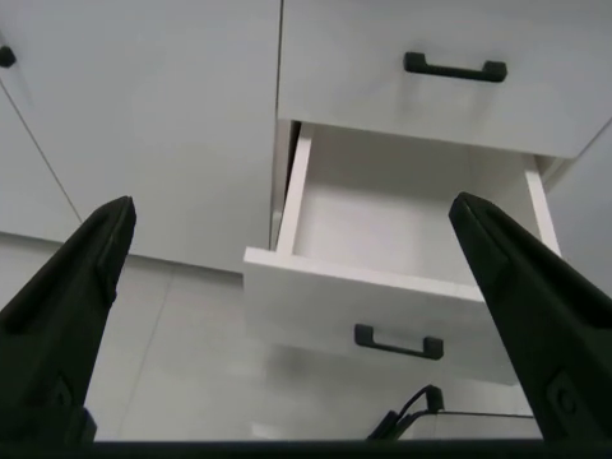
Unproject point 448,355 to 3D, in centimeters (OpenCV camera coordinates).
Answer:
(16.4, 14.7, 49.7)

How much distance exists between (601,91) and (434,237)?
0.838 ft

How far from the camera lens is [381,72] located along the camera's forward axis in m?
0.462

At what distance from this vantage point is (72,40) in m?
0.461

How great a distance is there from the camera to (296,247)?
572 mm

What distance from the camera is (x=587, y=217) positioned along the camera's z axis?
601mm

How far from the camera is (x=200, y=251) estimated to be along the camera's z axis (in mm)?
753

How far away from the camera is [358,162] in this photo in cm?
69.6

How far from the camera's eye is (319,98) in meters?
0.494

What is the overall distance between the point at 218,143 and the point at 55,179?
1.019ft

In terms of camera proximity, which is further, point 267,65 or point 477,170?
point 477,170

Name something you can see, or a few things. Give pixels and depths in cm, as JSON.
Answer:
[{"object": "drawer", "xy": [408, 242], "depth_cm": 60.7}]

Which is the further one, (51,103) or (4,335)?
(51,103)

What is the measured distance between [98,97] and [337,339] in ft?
1.430

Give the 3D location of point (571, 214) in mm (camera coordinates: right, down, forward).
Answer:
(362, -20, 599)

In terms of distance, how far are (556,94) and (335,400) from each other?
596mm

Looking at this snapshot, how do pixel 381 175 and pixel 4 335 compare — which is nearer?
pixel 4 335

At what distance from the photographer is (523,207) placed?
0.531 meters
